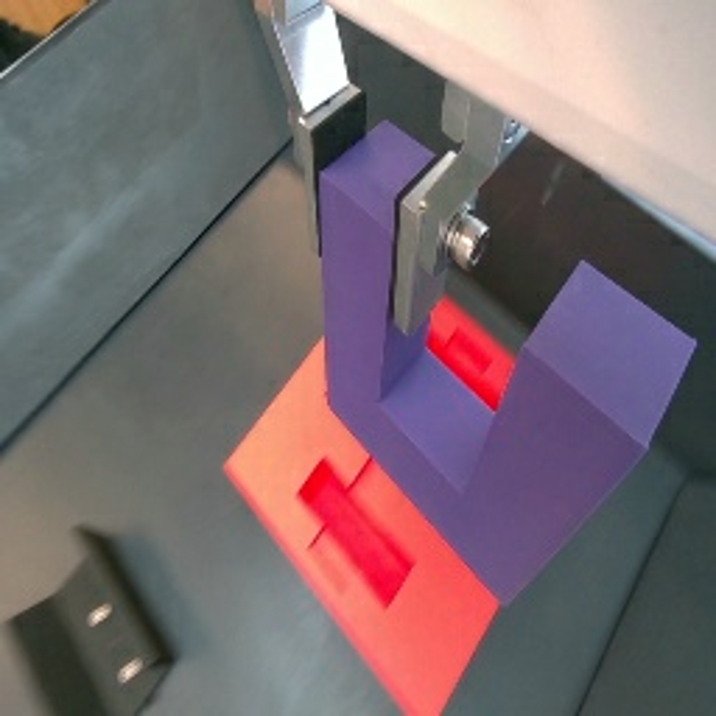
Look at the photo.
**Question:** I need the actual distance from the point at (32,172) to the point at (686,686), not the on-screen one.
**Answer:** about 68.7 centimeters

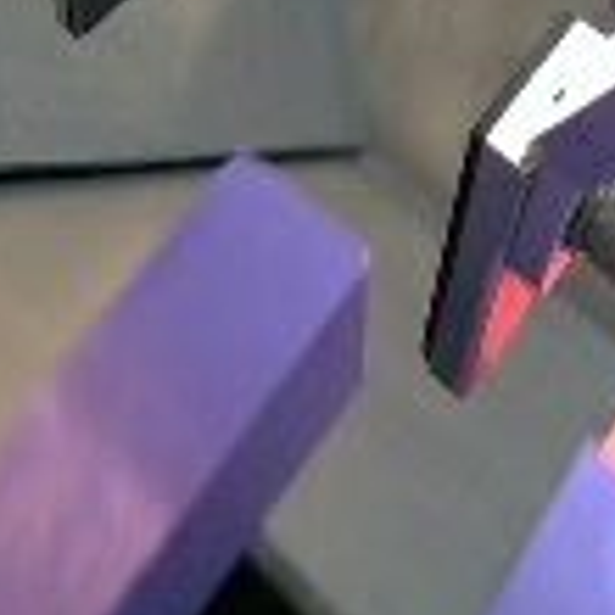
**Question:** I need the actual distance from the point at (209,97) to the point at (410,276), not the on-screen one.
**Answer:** about 12.7 centimeters

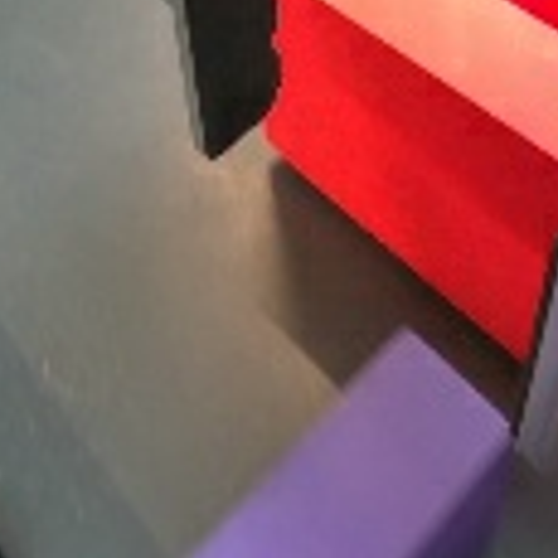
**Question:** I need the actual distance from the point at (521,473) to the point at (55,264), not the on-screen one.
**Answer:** about 14.3 centimeters

